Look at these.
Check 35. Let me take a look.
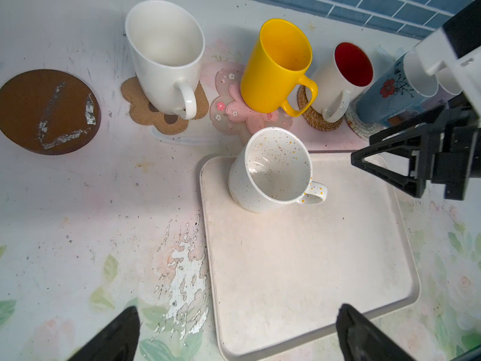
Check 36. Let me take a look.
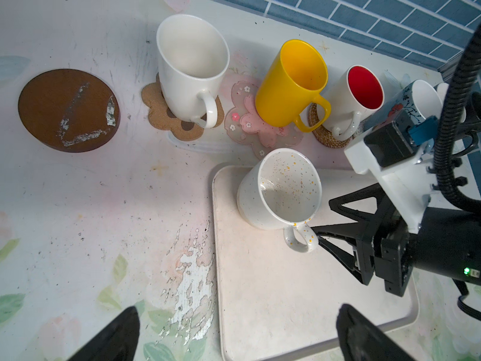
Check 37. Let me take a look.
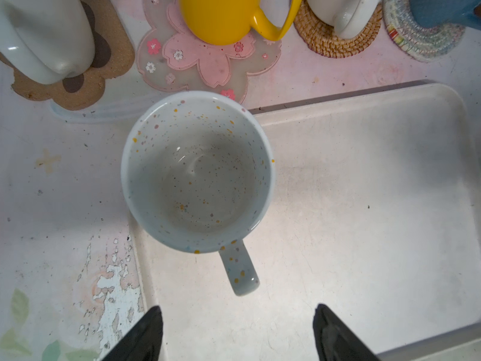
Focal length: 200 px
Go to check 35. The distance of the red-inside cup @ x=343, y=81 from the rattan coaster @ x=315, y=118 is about 80 millimetres.
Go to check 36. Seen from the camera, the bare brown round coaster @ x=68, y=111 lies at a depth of 265 millimetres.
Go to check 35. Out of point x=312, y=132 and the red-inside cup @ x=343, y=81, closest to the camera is the red-inside cup @ x=343, y=81.
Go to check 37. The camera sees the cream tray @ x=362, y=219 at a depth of 224 millimetres.
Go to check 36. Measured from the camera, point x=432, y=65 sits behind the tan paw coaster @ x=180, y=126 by 393 millimetres.
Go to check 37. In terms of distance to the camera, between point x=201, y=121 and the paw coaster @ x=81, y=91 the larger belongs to the paw coaster @ x=81, y=91.
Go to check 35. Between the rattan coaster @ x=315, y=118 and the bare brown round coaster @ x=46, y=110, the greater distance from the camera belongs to the rattan coaster.
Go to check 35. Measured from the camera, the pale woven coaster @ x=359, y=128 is 429 millimetres away.
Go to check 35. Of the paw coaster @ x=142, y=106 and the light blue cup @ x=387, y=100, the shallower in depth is the paw coaster.
